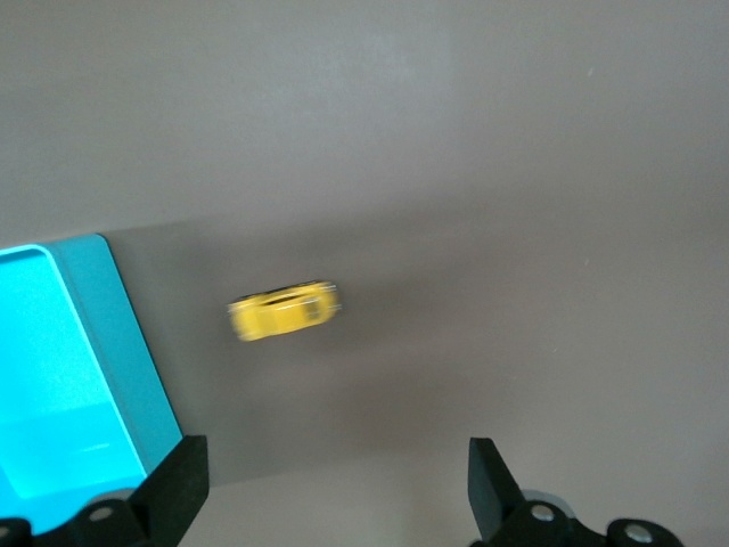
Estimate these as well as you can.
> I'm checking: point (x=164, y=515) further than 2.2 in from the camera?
Yes
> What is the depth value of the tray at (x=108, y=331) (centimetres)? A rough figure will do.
Approximately 44 cm.
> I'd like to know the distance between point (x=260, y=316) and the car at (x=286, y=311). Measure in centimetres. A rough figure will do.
Approximately 3 cm.
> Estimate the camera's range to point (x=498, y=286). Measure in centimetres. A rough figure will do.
Point (x=498, y=286) sits about 50 cm away.
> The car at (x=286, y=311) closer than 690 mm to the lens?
Yes
